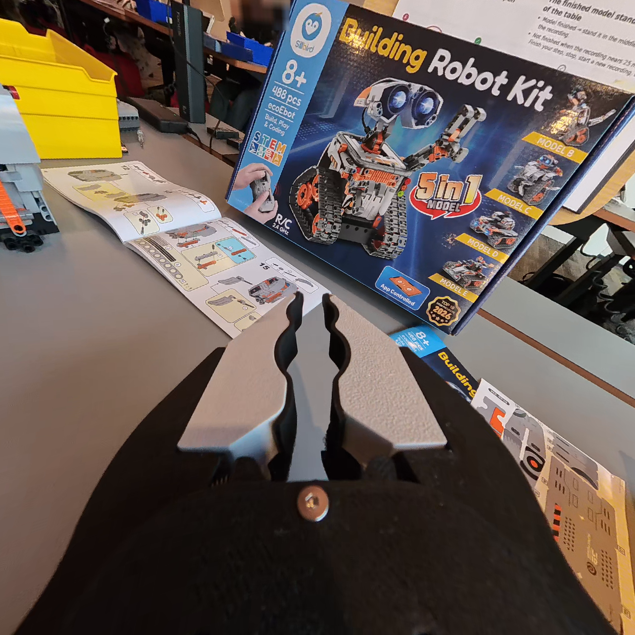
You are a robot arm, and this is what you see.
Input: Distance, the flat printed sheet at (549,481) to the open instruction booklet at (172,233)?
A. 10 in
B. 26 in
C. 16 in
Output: C
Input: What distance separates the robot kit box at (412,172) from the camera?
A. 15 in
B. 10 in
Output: B
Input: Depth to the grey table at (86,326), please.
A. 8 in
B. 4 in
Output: A
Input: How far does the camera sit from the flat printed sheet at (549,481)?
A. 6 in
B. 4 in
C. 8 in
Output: C
